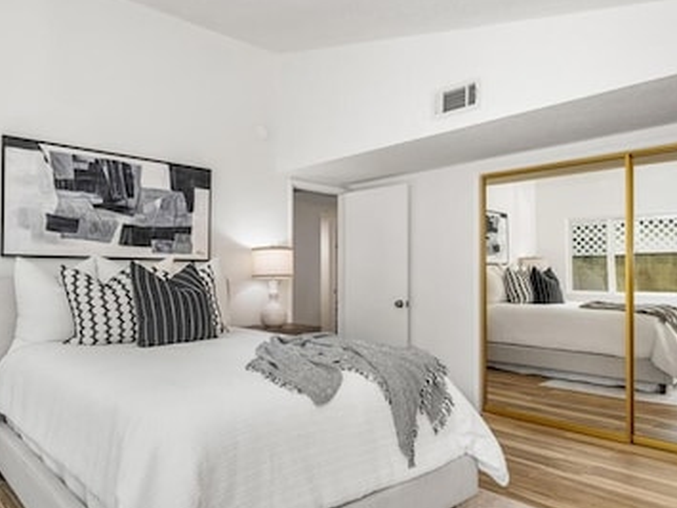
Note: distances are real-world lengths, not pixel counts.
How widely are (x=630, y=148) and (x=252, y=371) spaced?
3.11 metres

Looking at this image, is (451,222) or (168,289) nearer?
(168,289)

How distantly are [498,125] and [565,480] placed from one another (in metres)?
2.13

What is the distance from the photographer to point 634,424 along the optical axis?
3642 mm

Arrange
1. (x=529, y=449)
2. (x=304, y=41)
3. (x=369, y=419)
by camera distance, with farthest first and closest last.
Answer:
(x=304, y=41), (x=529, y=449), (x=369, y=419)

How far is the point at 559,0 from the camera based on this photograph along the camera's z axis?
2.81 metres

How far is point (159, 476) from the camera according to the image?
132 centimetres

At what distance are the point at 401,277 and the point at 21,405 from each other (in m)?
3.29

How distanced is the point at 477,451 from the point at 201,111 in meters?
3.16

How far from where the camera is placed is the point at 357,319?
506cm

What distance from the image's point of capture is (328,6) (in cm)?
330

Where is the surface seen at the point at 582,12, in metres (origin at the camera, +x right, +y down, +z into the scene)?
(1.27, -1.27, 2.91)

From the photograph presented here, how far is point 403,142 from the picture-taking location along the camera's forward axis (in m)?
3.74

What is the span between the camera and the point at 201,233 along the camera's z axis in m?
3.90

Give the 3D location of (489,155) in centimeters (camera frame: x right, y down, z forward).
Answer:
(116, -76, 420)

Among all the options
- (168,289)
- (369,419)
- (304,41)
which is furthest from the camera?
(304,41)

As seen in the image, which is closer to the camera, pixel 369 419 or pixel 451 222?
pixel 369 419

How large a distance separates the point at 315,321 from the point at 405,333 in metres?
2.74

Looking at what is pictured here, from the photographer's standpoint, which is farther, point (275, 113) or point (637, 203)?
point (275, 113)

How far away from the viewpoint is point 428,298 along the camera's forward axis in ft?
15.2

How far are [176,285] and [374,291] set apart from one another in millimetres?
2397

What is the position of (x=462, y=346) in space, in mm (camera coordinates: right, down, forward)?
(1013, 788, 4381)

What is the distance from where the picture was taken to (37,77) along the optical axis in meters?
3.08
